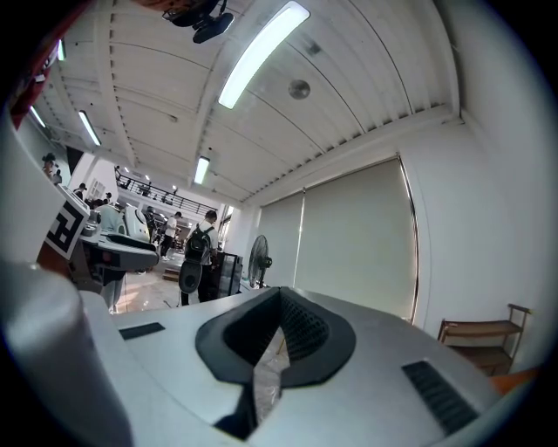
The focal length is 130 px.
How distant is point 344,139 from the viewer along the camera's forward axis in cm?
171.9

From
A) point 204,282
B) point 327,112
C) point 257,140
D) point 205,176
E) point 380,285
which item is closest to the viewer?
point 380,285

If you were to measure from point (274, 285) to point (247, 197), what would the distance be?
117.71 inches

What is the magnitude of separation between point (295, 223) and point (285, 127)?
5.647 feet

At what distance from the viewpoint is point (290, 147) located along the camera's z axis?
82.92 inches

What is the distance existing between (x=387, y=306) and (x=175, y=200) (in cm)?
680.8

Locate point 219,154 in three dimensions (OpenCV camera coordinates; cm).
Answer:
(-127.7, -141.3, 240.5)

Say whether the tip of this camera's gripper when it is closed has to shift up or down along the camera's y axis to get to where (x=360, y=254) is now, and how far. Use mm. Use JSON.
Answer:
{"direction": "down", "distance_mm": 348}

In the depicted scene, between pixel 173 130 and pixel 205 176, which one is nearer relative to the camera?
pixel 173 130

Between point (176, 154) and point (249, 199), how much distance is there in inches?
98.03

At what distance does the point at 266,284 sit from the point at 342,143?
307.9 cm

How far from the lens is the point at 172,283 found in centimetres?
247.9

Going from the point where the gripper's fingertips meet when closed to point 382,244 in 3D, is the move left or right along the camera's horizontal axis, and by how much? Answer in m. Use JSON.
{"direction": "right", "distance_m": 1.187}

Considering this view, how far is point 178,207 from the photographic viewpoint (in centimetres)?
463.5

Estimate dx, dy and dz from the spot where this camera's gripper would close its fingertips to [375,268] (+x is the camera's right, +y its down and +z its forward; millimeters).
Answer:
(1098, 480, 1190)

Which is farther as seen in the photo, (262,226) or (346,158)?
(262,226)

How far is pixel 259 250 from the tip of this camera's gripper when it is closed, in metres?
1.901

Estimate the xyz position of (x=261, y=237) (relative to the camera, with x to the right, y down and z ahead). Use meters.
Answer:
(-0.307, 0.237, 2.003)

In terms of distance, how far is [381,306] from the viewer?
1094 millimetres

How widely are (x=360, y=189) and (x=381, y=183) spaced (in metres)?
0.306

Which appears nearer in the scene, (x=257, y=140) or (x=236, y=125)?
(x=236, y=125)

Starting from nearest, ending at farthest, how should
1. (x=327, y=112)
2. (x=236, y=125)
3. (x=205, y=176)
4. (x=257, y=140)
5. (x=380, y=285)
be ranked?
(x=380, y=285) < (x=327, y=112) < (x=236, y=125) < (x=257, y=140) < (x=205, y=176)

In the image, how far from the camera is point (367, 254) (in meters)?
1.421

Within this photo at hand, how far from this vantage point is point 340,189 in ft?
6.574

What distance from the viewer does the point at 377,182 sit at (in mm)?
1527

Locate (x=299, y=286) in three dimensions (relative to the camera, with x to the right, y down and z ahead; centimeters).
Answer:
(30.7, 107.7, 207.3)

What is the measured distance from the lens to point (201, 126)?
61.26 inches
